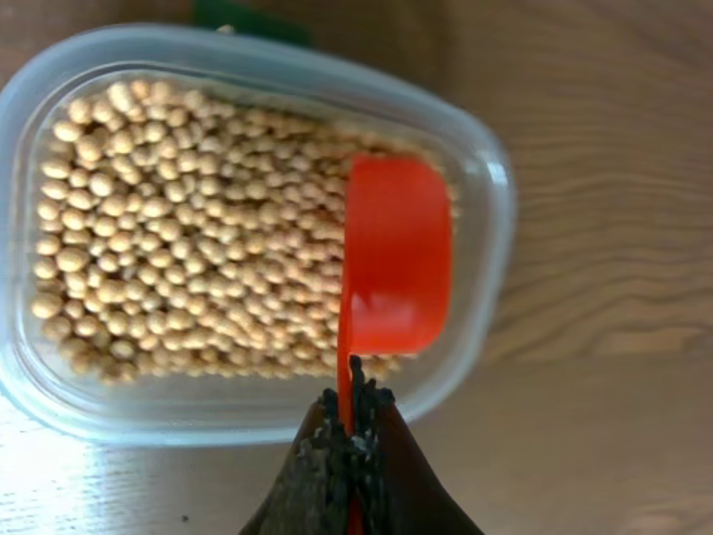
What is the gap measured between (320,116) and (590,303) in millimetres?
248

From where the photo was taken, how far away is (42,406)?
128 millimetres

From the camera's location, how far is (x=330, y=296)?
0.574 feet

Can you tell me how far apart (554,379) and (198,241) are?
272 millimetres

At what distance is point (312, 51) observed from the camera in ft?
0.661

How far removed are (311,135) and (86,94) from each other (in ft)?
0.229

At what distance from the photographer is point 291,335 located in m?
0.174

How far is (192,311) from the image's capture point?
15.1cm

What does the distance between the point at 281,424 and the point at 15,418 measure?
0.118m

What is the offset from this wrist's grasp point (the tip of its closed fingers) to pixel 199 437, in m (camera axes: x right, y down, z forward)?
(-0.045, 0.019, 0.053)

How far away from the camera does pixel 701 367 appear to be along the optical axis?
408 mm

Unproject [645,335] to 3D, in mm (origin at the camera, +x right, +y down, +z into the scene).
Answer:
(213, 50, 361)

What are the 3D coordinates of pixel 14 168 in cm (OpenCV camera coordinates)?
(-8.2, -2.4, 11.2)

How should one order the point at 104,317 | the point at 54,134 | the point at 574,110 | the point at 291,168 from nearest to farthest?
the point at 54,134 → the point at 104,317 → the point at 291,168 → the point at 574,110

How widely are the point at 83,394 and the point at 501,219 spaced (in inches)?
5.80

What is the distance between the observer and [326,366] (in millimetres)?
182

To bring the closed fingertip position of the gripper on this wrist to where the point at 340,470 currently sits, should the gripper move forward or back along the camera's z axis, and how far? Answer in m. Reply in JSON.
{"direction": "back", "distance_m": 0.024}

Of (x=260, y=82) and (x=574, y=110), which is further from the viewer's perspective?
(x=574, y=110)

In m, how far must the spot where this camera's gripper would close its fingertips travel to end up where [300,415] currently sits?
0.079

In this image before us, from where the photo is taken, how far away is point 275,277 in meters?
0.162

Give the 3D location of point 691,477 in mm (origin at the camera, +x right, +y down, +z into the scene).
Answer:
(311, 195, 455)

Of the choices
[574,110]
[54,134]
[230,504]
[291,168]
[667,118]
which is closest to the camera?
[54,134]

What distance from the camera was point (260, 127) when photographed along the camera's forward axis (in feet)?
0.518

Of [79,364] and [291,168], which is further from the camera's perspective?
[291,168]

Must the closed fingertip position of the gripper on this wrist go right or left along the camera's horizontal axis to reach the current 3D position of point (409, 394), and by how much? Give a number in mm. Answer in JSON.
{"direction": "right", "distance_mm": 23}

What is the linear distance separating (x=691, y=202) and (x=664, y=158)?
4.9cm

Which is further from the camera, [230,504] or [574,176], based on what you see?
[574,176]
